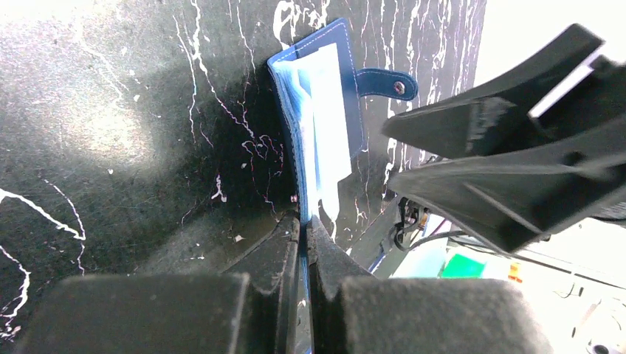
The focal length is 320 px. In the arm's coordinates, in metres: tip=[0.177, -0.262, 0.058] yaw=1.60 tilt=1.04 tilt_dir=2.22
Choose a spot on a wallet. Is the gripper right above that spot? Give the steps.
Wallet: pixel (320, 85)
Spot straight below the gripper: (235, 195)
Offset right in the picture ≈ 0.073 m
Offset up in the picture ≈ 0.054 m
Picture right, in the arm's axes = (cos(yaw), sin(yaw)) = (cos(1.60), sin(1.60)) = (-0.029, 1.000)
Picture up, in the arm's axes = (-sin(yaw), cos(yaw)) = (-1.000, -0.029)
Move = offset right × picture right + offset up × picture up = 0.073 × (-0.029, 1.000) + 0.054 × (-1.000, -0.029) = (-0.056, 0.071) m
Goal = tip + move = (0.177, -0.262) + (-0.056, 0.071) = (0.121, -0.191) m
Distance to move = √((-0.056)² + 0.071²) = 0.090 m
Lined up (within 0.02 m)? 0.090 ≥ 0.02, so no
